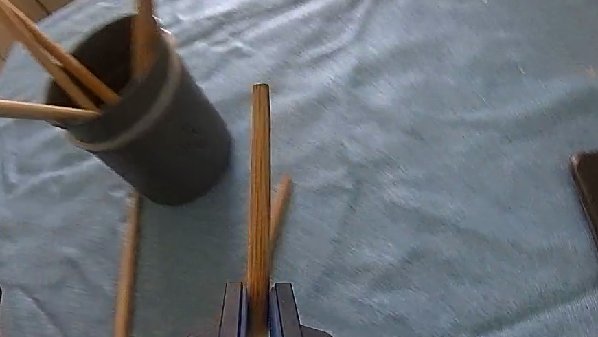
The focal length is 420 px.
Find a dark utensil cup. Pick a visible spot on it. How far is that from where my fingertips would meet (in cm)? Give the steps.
Where the fingertips would meet: pixel (254, 301), depth ≈ 12.9 cm
Dark utensil cup: pixel (165, 139), depth ≈ 22.5 cm
Forward = object depth - fingertip depth = 22.5 - 12.9 = 9.6 cm
Right of the fingertips ≈ -4.8 cm
Down from the fingertips ≈ -6.1 cm
Straight-line distance = sqrt(forward^2 + right^2 + down^2) = sqrt(9.6^2 + (-4.8)^2 + (-6.1)^2) = 12.3 cm
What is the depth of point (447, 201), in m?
0.206
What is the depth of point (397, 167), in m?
0.227
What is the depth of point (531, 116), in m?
0.206
